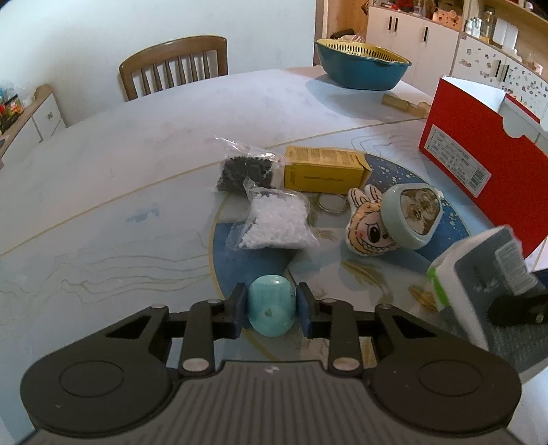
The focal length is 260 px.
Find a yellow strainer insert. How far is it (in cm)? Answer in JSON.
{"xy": [361, 51], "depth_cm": 44.4}
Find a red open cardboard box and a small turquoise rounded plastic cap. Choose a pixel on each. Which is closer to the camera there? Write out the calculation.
Red open cardboard box: at (480, 151), depth ≈ 20.4 cm
Small turquoise rounded plastic cap: at (271, 308), depth ≈ 13.2 cm
Comparison: 13.2 < 20.4
Answer: small turquoise rounded plastic cap
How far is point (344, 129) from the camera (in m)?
0.314
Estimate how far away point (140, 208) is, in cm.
22.8
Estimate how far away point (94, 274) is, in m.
0.181
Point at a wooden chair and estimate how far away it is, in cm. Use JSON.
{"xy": [177, 48], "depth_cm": 77.3}
